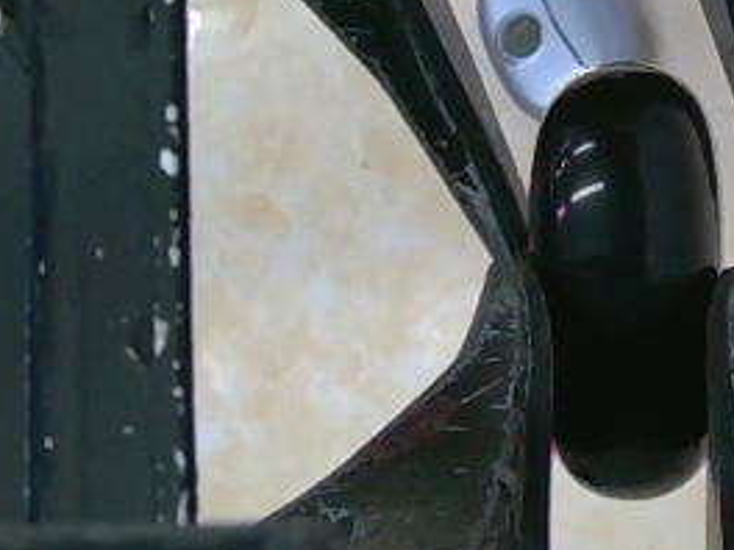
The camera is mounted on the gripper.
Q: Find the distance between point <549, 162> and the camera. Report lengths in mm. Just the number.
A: 142
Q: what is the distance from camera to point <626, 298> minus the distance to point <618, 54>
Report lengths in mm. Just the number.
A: -232
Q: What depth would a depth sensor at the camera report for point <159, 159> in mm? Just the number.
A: 476
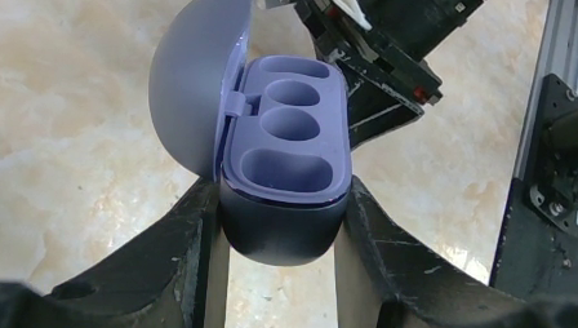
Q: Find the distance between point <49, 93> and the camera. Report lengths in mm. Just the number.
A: 334
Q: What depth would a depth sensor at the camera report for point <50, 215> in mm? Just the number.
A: 314
